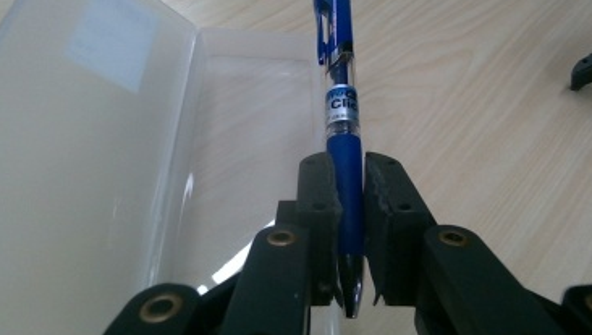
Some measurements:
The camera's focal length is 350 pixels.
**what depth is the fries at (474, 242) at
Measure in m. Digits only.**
no fries visible

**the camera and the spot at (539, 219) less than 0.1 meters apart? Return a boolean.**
false

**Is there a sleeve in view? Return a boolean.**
false

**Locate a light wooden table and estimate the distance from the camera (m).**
(495, 88), 0.236 meters

